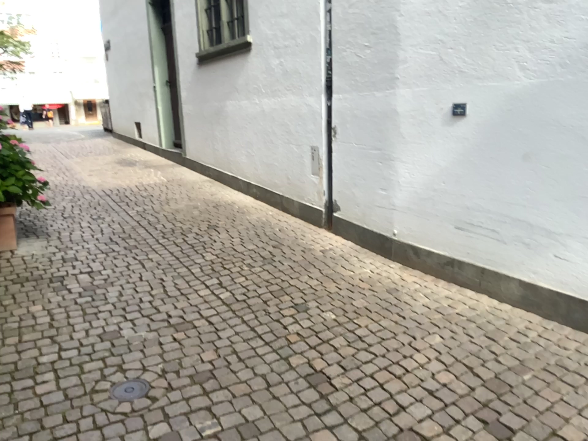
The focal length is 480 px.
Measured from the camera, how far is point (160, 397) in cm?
232

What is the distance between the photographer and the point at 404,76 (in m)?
3.58

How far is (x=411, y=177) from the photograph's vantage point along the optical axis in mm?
3660

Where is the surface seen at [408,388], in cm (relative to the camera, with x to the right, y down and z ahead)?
(59, 82, 237)

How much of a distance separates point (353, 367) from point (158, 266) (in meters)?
2.05

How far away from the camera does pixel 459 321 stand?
2.93 meters

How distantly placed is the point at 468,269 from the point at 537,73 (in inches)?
52.1

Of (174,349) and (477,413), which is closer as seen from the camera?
(477,413)

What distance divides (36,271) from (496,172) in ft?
11.4

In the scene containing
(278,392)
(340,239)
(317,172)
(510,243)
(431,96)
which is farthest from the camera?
(317,172)

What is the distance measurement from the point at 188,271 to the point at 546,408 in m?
2.66

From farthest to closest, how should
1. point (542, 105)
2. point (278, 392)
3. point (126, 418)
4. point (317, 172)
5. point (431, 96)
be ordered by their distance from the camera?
1. point (317, 172)
2. point (431, 96)
3. point (542, 105)
4. point (278, 392)
5. point (126, 418)

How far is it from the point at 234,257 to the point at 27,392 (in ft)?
6.75

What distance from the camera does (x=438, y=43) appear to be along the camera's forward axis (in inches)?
129

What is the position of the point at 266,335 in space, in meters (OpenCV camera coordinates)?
(-0.14, 0.69, 2.91)

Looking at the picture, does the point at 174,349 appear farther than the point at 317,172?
No

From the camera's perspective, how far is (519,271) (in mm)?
3018

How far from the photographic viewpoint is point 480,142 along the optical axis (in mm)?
3121

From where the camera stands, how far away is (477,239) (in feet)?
10.6

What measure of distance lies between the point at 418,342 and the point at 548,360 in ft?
2.17

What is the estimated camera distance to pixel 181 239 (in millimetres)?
4648

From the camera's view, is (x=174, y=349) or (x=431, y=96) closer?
(x=174, y=349)

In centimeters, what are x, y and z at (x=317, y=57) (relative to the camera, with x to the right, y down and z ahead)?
(26, -154, 453)
